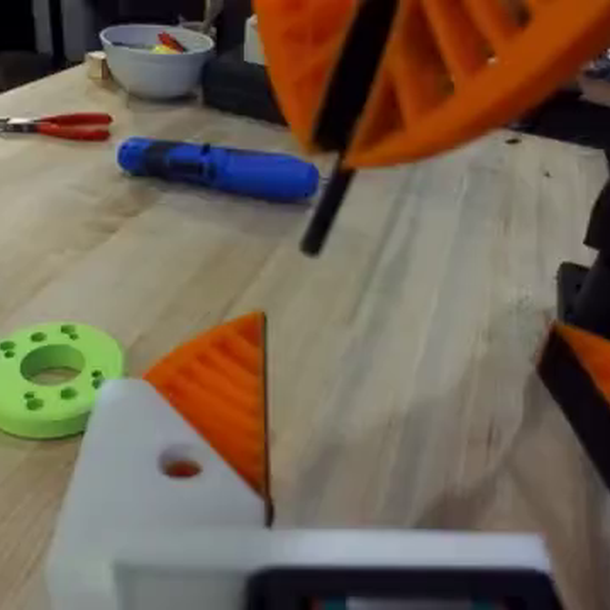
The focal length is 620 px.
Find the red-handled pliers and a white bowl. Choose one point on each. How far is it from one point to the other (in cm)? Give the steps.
Red-handled pliers: pixel (82, 126), depth ≈ 73.3 cm
White bowl: pixel (160, 77), depth ≈ 80.4 cm
Gap in the image plane ≈ 11.8 cm
Depth gap = 80.4 − 73.3 = 7.1 cm
Total distance = √(gap in the image plane² + depth gap²) = √(11.8² + 7.1²) = 13.8 cm
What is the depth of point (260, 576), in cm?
10.5
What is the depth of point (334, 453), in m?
0.369
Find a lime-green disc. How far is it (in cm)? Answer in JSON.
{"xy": [39, 409], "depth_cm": 35.5}
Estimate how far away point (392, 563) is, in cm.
10.1
